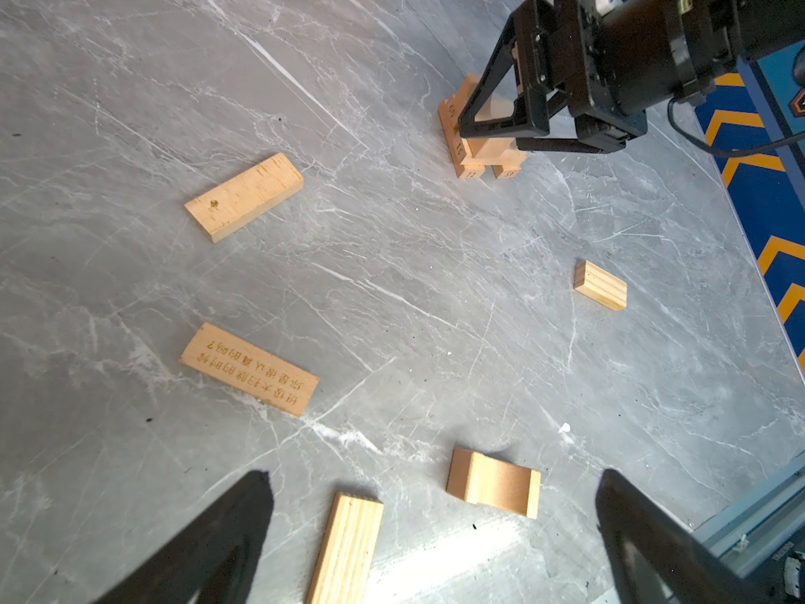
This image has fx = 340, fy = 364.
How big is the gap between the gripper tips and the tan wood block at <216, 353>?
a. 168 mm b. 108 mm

a

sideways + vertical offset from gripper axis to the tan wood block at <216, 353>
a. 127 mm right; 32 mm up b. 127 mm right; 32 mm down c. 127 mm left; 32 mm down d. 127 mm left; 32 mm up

c

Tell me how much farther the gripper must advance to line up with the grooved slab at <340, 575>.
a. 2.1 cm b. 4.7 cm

b

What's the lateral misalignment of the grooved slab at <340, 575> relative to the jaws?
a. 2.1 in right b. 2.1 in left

b

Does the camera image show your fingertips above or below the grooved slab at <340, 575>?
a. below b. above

b

